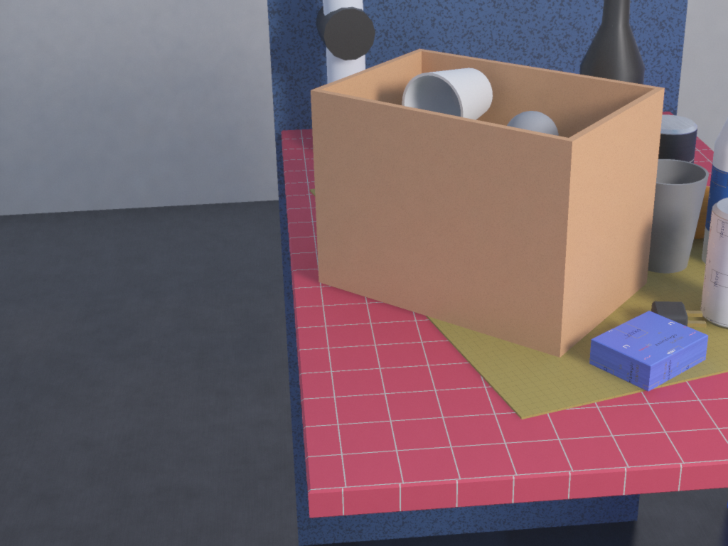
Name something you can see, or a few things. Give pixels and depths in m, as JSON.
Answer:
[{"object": "box", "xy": [648, 350], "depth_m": 1.070}]

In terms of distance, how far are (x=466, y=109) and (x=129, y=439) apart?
148.4cm

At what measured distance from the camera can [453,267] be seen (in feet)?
3.797

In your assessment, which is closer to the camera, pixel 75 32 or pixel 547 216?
pixel 547 216

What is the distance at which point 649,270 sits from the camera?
128.8 cm

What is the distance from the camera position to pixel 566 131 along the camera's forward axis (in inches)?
49.00

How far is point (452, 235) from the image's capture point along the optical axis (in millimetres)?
1143

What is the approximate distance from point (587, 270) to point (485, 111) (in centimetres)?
24.4

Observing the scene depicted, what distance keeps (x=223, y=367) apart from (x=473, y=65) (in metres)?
1.572

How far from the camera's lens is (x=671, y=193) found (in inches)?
48.45

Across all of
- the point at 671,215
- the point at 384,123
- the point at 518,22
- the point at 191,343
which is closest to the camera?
the point at 384,123

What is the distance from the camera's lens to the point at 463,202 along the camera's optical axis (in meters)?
1.120

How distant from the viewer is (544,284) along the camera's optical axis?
1.097m

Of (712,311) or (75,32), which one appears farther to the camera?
(75,32)

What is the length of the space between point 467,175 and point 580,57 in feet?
2.445

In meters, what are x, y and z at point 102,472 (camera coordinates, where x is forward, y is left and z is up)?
(2.345, 0.534, -0.406)

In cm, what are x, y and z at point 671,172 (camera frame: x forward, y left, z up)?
(129.8, -34.7, 11.4)

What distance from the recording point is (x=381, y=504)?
0.944 metres
